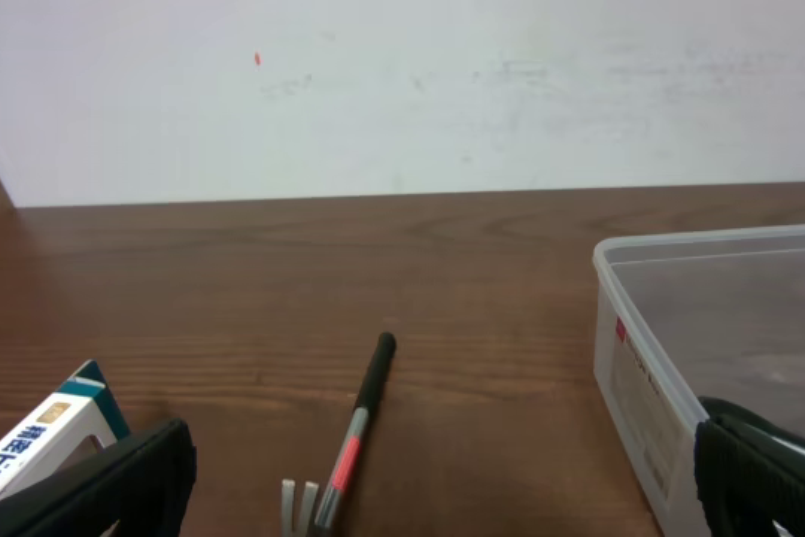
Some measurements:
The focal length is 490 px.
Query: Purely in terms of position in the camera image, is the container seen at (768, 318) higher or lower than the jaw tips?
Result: Higher.
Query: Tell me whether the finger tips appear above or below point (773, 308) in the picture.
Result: Below.
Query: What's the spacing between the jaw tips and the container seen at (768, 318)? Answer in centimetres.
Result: 32.9 centimetres.
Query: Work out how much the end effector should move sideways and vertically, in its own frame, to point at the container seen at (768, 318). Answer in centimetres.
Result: 22.0 centimetres right, 10.8 centimetres down.
